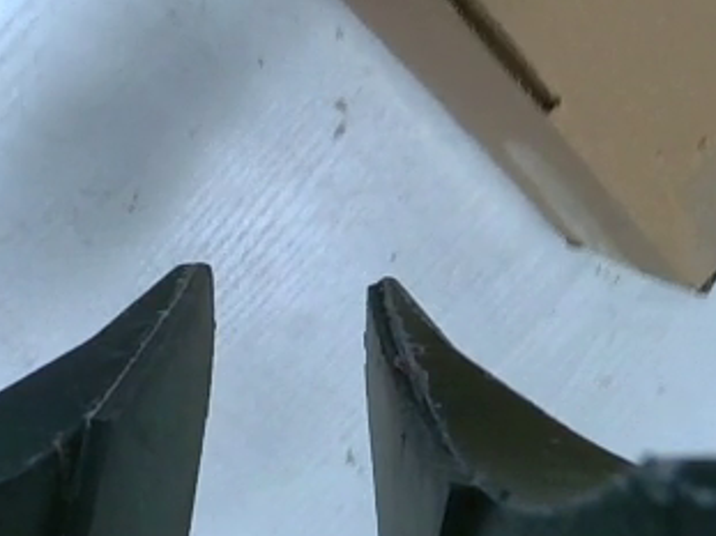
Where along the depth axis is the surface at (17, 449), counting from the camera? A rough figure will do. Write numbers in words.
Eight centimetres.

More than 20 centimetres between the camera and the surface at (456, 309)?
Yep.

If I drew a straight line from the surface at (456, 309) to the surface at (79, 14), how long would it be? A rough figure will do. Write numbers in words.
Thirteen centimetres.

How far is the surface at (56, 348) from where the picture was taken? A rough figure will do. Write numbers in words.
Twenty-four centimetres.

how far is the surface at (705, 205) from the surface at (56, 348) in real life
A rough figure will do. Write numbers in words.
Sixteen centimetres.

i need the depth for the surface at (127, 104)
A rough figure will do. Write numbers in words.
Twenty-three centimetres.

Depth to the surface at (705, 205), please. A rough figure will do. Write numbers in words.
Twenty-one centimetres.

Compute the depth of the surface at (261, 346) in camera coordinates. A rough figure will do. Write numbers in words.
Twenty-five centimetres.

